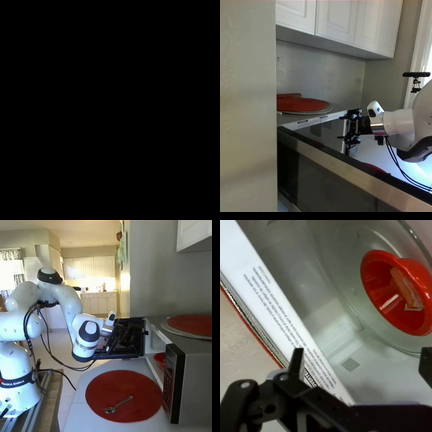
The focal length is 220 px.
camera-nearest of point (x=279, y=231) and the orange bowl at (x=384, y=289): The orange bowl at (x=384, y=289).
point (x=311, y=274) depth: 65.7 centimetres.
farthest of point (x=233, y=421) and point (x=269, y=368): Point (x=269, y=368).
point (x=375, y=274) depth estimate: 35.5 centimetres.
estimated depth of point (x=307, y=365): 22.4 centimetres.
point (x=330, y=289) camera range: 69.4 centimetres.
